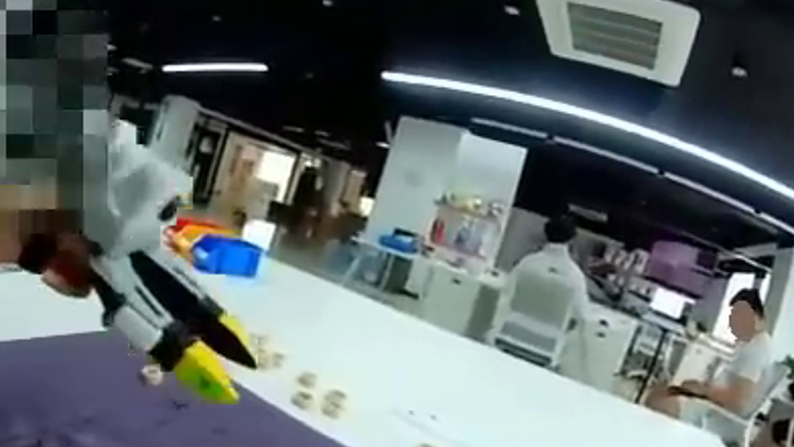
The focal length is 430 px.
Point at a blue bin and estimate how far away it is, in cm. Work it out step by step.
Pixel: (230, 254)
Opposite edges: (189, 250), (260, 260)
Span in pixels = √((260 - 189)² + (260 - 250)²) = 72 px
Physical span ≈ 18.6 cm
Distance from the camera = focal length × physical span / span in pixels = 430 × 18.6 / 72 = 111.1 cm
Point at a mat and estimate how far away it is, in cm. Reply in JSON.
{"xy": [92, 437], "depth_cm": 30.8}
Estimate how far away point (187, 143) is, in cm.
484.8
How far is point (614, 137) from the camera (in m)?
4.062
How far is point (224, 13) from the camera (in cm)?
346.3
